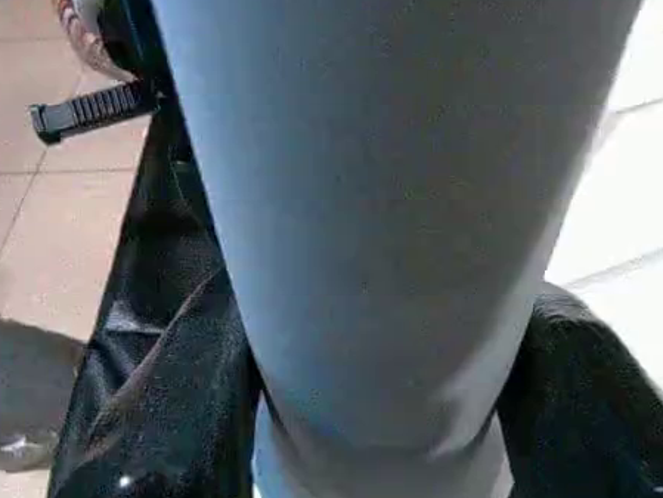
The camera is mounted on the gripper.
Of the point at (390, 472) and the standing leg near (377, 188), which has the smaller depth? The standing leg near (377, 188), it seems.
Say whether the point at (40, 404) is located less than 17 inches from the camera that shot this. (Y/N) N.
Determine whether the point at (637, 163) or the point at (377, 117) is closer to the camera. Looks like the point at (377, 117).
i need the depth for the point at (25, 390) Depth: 21.2 inches.
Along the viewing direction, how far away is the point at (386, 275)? About 2.4 inches.
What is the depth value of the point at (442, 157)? Somewhere near 2.0 inches.
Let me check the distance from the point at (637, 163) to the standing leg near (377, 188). They're about 8.3 inches apart.
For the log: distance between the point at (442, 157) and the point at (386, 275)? Around 0.6 inches, point to point.
